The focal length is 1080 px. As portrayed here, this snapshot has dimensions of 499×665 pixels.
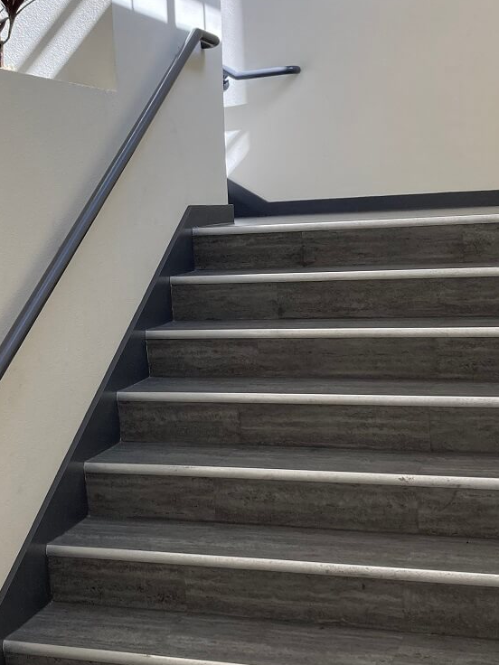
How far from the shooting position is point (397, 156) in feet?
16.4

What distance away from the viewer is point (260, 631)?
2628mm

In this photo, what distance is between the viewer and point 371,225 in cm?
365

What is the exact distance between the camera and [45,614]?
2.77 meters

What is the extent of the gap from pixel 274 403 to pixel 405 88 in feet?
7.72

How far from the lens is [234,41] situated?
16.9 feet

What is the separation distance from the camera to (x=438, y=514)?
2756 millimetres

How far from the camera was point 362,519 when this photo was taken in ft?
9.26

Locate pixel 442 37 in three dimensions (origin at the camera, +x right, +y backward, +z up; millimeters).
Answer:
(871, -4869, 1334)

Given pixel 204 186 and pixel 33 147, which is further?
pixel 204 186

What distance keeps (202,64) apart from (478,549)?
2.07 meters

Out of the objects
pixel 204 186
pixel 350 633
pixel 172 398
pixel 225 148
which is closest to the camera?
pixel 350 633

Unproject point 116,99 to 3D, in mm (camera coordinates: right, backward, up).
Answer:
(-404, -3228, 706)

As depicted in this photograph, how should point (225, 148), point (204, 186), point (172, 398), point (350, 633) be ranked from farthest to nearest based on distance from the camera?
1. point (225, 148)
2. point (204, 186)
3. point (172, 398)
4. point (350, 633)

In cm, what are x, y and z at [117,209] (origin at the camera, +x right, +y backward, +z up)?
(-40, -326, 38)

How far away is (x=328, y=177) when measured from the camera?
5.11m

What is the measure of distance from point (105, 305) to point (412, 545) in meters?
1.13

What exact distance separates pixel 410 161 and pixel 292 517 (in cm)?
254

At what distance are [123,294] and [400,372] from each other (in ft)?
2.86

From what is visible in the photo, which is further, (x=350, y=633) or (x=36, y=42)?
(x=36, y=42)

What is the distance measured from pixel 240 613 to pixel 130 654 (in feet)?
1.04

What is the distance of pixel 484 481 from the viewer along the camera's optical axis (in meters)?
2.70
